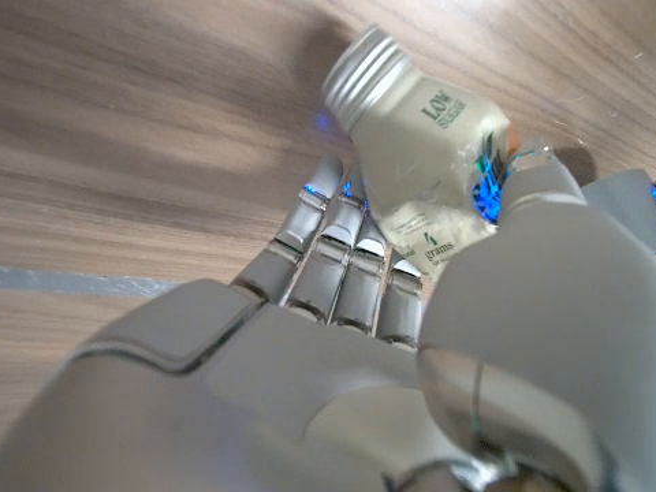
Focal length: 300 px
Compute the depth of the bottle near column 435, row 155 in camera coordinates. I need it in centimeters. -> 9.6 cm.
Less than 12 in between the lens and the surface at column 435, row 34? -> Yes.
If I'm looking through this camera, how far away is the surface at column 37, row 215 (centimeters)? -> 17.5 cm.
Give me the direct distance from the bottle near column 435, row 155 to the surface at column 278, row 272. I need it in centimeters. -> 6.2 cm.
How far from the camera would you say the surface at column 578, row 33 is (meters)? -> 0.163 m.
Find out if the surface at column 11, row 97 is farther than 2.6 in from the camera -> Yes.
